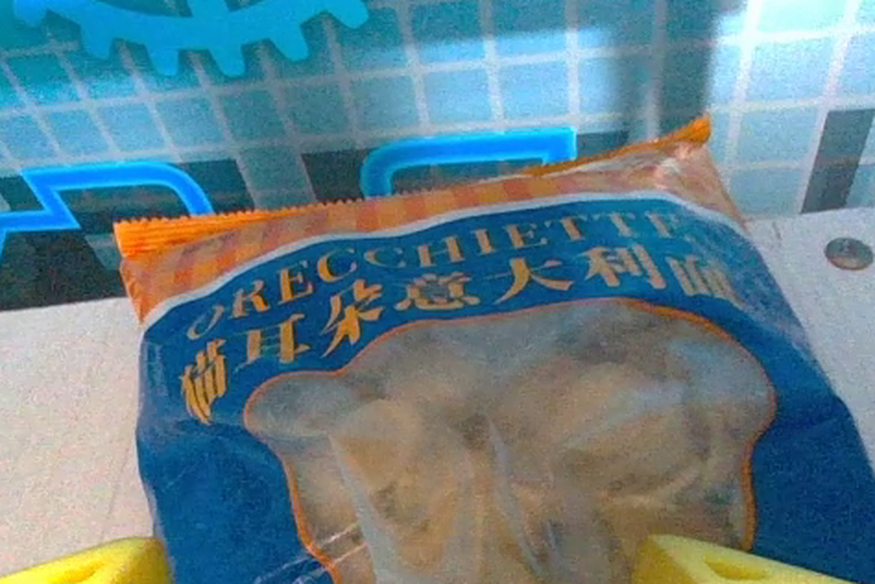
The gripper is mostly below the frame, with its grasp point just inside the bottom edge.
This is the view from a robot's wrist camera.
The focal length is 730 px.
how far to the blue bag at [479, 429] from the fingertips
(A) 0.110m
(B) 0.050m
(B) 0.050m

